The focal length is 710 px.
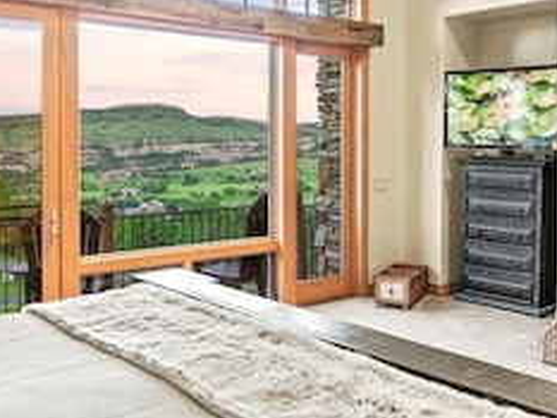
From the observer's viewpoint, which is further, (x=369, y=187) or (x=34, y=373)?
(x=369, y=187)

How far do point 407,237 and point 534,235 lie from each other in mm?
1301

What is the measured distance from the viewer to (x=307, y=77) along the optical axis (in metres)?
5.89

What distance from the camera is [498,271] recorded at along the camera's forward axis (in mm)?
5721

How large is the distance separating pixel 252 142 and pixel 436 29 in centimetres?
192

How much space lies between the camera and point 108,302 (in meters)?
2.53

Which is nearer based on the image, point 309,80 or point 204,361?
point 204,361

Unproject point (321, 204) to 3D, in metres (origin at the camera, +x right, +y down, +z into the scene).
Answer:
(0.39, -0.05, 6.11)

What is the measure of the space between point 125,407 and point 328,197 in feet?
15.1

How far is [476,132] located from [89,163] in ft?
10.1

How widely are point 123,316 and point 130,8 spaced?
9.80 ft

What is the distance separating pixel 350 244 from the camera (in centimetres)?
624

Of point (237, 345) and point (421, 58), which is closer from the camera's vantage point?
point (237, 345)

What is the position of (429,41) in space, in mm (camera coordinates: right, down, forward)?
(1353, -1494, 6108)

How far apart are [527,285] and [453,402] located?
433 centimetres

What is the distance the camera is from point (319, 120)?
602 cm

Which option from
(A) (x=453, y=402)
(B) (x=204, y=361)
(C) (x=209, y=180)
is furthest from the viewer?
(C) (x=209, y=180)

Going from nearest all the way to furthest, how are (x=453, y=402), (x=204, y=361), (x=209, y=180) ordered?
(x=453, y=402), (x=204, y=361), (x=209, y=180)

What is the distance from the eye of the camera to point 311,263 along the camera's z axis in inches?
239

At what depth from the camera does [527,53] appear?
5945 mm

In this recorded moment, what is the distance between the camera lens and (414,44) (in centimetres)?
626

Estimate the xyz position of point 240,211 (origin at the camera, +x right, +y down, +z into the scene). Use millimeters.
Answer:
(-289, 9, 5745)

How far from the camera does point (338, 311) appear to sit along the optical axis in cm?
578
